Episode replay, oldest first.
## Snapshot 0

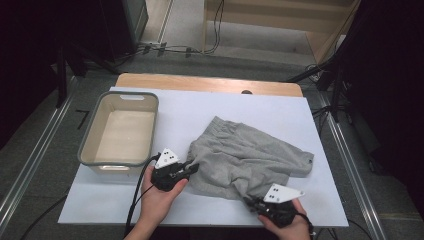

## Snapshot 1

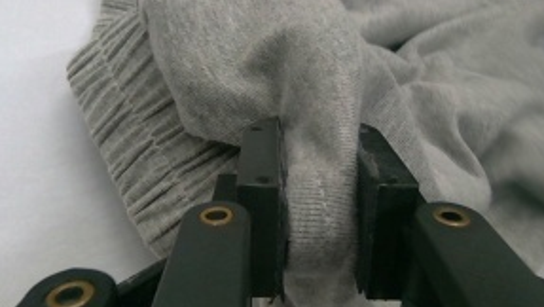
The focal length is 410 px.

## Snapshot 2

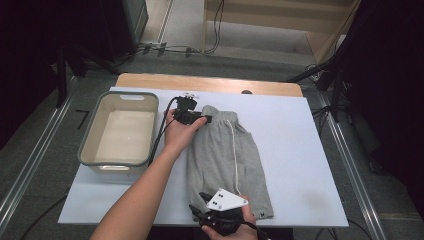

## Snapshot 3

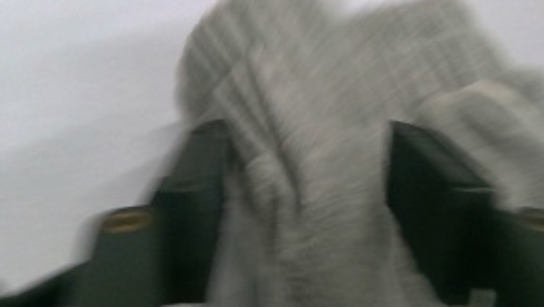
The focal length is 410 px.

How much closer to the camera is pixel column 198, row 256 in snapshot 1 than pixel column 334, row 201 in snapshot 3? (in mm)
65 mm.
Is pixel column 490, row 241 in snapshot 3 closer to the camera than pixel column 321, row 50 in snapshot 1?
Yes.
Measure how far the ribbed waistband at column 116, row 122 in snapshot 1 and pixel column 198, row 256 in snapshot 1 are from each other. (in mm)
114 mm.
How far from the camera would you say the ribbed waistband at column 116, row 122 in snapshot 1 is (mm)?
162 mm.
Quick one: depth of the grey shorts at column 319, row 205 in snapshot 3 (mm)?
127 mm.
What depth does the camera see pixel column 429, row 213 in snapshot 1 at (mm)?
76 mm.
